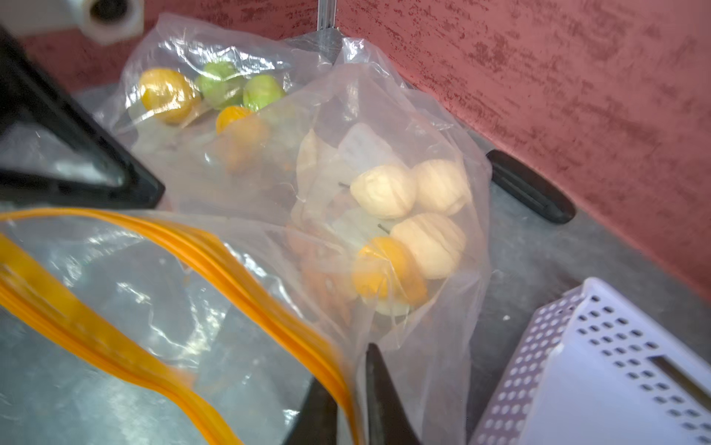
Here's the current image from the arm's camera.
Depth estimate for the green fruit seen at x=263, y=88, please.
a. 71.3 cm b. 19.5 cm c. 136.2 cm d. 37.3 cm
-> d
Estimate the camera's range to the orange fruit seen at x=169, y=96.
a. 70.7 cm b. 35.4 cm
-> b
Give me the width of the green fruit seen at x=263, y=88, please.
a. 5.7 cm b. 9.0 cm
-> a
